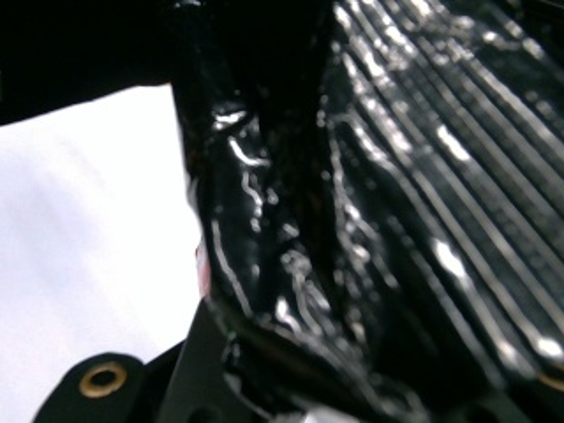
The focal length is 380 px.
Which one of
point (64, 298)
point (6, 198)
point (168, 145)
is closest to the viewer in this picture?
point (64, 298)

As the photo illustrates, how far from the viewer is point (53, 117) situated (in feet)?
1.671

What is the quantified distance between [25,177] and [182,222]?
0.200 metres

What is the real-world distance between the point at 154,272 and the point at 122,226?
7.1 cm

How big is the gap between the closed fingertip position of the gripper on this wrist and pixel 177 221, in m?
0.328

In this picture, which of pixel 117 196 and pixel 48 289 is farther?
pixel 117 196

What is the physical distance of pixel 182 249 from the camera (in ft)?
1.297

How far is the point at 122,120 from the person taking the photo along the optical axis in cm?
52.4

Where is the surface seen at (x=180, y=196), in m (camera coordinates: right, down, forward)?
(-0.119, -0.017, 0.443)

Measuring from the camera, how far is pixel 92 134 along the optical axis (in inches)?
19.48

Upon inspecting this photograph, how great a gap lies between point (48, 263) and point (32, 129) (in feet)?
0.752

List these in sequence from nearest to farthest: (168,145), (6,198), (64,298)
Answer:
(64,298), (6,198), (168,145)

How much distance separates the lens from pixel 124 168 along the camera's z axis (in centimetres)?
46.2

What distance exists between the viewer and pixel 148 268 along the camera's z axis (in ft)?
1.227

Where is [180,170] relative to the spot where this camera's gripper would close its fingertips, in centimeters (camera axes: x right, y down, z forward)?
(-12.8, -5.8, 36.1)

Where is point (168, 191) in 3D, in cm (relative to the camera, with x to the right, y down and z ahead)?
(-13.5, -2.4, 44.6)

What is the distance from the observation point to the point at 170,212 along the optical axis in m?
0.425

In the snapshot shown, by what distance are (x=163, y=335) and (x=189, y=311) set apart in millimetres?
32

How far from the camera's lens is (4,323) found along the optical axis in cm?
31.7

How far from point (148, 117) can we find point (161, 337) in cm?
33.3

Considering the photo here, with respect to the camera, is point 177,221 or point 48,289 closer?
point 48,289

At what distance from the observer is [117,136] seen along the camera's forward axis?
1.639 feet

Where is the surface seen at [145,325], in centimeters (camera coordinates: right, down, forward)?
(-12.3, 10.2, 33.6)

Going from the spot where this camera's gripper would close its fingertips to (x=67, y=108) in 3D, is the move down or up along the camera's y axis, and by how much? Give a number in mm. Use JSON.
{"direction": "up", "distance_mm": 154}

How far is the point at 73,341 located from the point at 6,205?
19.1cm

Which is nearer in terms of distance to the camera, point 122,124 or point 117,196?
point 117,196
